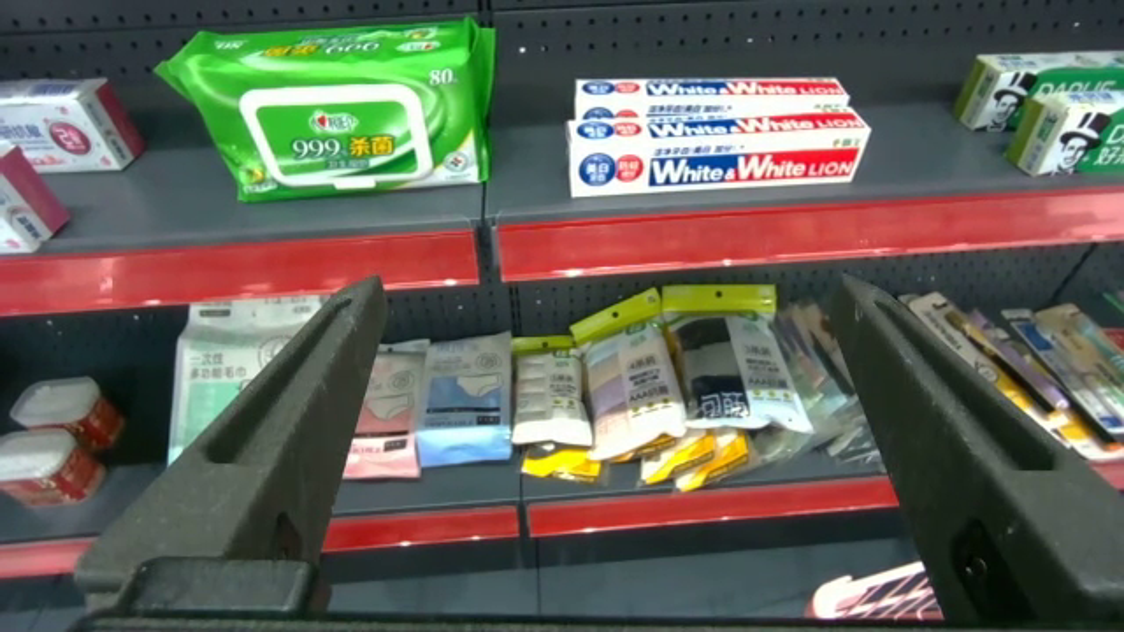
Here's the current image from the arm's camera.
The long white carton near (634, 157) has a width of 4.5 cm.
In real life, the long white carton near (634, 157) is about 20.0 cm long.
